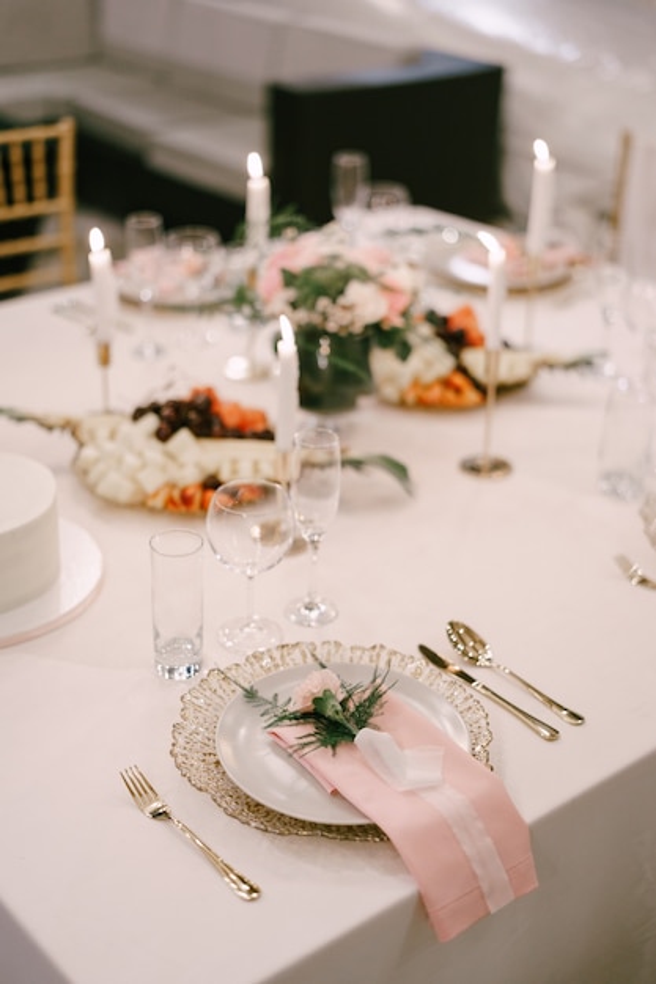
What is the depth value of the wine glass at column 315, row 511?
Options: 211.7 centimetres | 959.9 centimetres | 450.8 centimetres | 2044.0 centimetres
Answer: 211.7 centimetres
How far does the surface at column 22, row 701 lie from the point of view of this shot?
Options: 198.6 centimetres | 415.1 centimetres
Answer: 198.6 centimetres
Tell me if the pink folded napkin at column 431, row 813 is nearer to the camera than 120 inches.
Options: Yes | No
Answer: Yes
